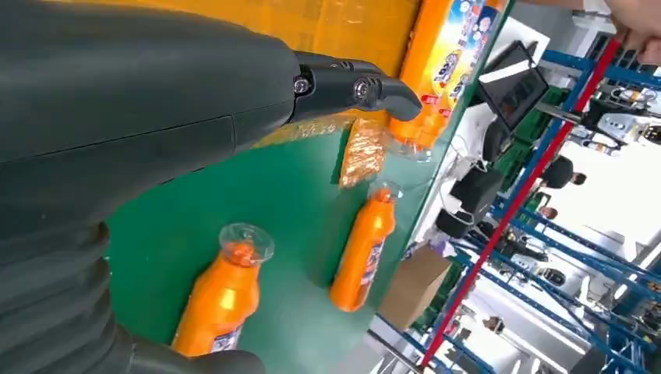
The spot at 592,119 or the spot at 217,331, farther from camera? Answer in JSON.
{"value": "spot at 592,119"}
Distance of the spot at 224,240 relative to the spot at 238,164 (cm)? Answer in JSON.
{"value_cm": 8.4}
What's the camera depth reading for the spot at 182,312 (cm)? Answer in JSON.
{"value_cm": 39.1}
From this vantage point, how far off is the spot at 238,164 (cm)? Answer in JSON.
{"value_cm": 35.1}
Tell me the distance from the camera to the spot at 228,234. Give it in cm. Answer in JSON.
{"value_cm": 36.5}
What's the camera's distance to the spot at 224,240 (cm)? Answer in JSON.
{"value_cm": 35.9}
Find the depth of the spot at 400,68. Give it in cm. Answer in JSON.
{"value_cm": 46.0}
